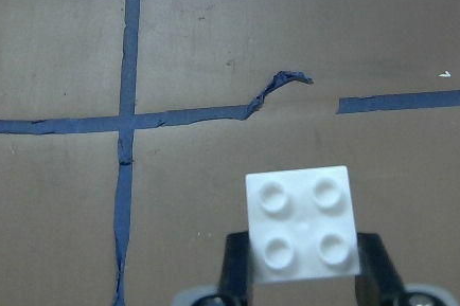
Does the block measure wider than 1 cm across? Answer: Yes
